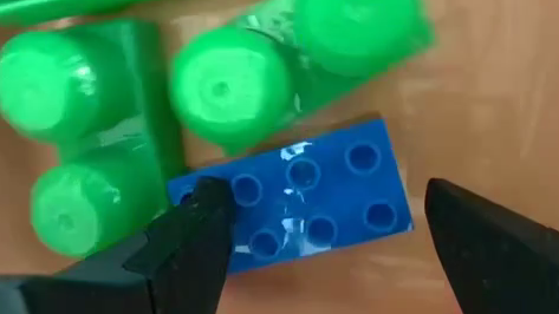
Q1. What's the distance from the claw tips to the blue brick at [327, 176] in meters? Just the number.
A1. 0.02

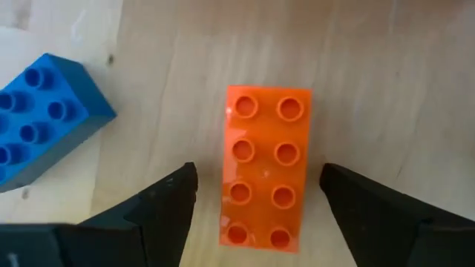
Q2. What's the distance from the claw tips to the blue studded brick at [41, 115] in meters? Just the number.
A2. 0.09

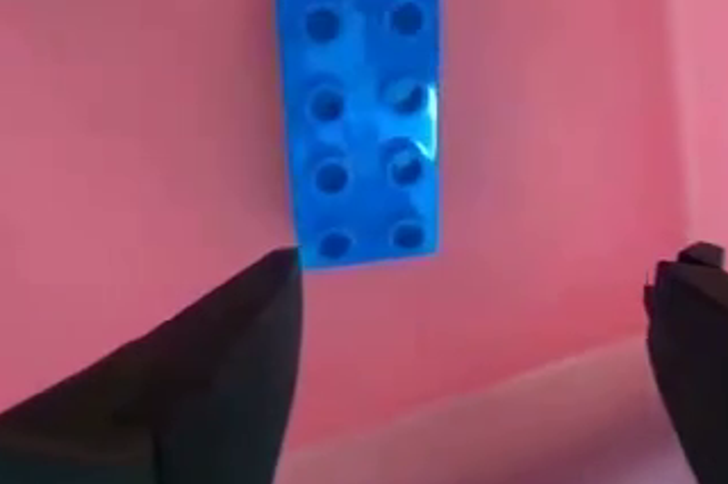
Q3. What's the distance from the claw tips to the blue block in meters? Just the number.
A3. 0.06

